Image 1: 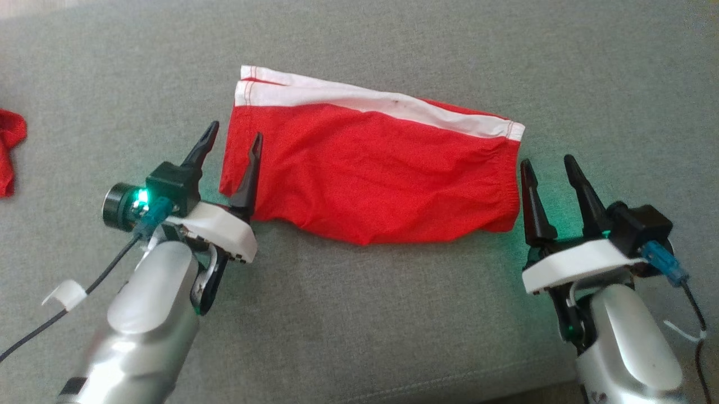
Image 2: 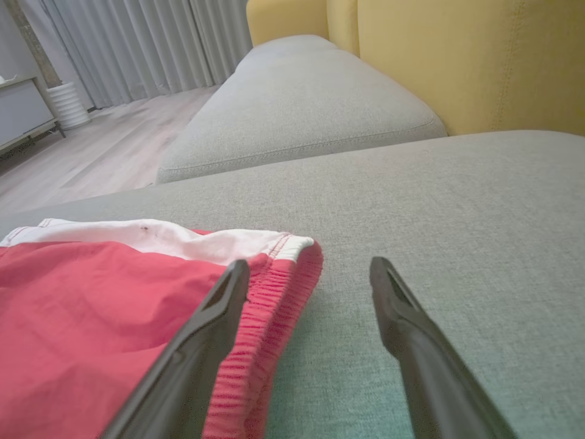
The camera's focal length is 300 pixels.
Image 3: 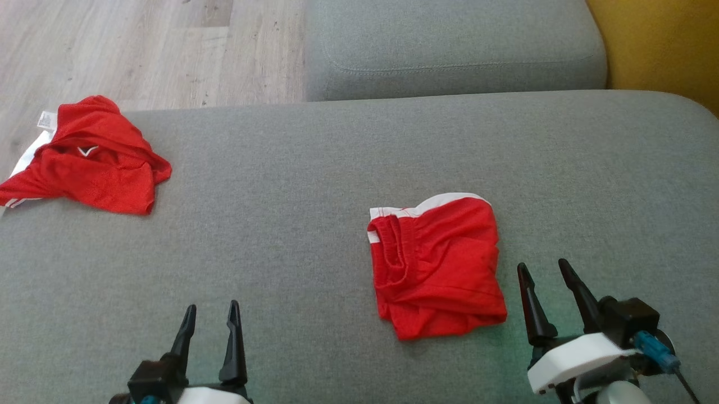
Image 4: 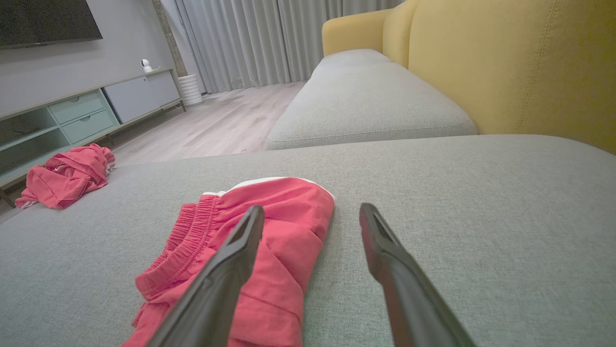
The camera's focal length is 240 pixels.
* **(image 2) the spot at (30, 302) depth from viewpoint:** 20.0 centimetres
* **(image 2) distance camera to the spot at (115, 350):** 15.3 centimetres
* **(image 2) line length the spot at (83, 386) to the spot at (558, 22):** 59.1 centimetres
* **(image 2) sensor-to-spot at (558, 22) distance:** 37.0 centimetres
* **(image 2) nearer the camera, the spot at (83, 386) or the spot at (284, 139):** The spot at (83, 386)
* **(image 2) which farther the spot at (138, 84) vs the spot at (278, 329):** The spot at (138, 84)
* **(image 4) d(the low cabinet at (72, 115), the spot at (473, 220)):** 248.5 centimetres
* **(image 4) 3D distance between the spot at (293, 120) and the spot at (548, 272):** 61.5 centimetres
